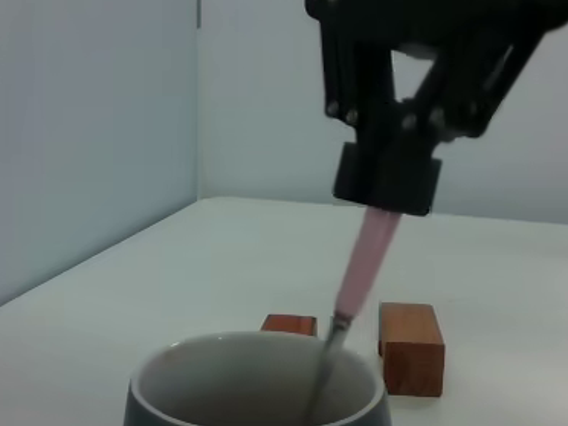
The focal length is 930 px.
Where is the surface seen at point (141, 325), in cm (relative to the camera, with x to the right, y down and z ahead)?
(-8.8, 7.0, 56.9)

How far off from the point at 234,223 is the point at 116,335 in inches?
10.77

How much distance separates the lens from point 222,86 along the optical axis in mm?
884

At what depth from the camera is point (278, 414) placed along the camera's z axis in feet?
1.032

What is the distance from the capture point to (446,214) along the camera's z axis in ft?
2.856

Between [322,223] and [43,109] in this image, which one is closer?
[43,109]

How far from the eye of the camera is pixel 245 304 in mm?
610

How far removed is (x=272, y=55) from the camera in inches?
34.15

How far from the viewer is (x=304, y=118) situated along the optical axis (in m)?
0.875

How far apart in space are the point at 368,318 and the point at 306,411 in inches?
11.29

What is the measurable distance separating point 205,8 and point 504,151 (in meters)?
0.298

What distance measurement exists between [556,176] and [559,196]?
0.018m

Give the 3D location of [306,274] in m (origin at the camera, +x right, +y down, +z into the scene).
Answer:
(0.016, 0.044, 0.677)

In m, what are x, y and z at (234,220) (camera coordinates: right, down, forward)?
(-0.044, 0.007, 0.819)

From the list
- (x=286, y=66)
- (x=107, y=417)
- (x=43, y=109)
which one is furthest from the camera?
(x=286, y=66)

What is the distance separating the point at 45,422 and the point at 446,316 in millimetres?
271

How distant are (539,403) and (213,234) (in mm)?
362

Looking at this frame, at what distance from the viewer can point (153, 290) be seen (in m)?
0.634

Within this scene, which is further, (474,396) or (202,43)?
(202,43)

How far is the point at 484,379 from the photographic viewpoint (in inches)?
19.88

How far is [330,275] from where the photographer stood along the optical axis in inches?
26.55

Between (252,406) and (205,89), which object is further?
(205,89)

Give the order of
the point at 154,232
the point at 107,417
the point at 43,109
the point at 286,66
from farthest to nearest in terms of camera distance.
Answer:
the point at 286,66 → the point at 154,232 → the point at 43,109 → the point at 107,417
